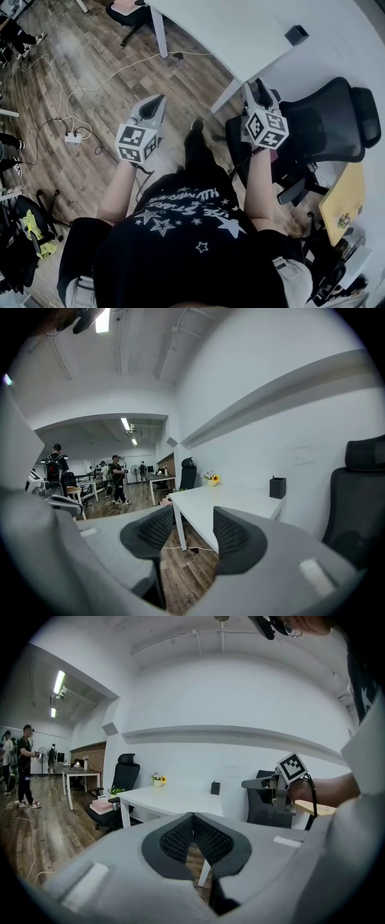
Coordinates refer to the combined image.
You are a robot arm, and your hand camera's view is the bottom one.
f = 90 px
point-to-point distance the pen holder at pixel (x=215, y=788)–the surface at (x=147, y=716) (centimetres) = 126.8
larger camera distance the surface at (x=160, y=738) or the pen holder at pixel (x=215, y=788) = surface at (x=160, y=738)
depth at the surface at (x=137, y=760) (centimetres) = 128.0
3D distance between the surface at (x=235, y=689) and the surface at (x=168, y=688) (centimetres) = 91.1
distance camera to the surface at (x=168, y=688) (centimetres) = 102.2
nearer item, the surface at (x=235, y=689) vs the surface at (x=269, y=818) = surface at (x=269, y=818)
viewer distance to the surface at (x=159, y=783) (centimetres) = 102.9
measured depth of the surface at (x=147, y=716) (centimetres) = 107.3
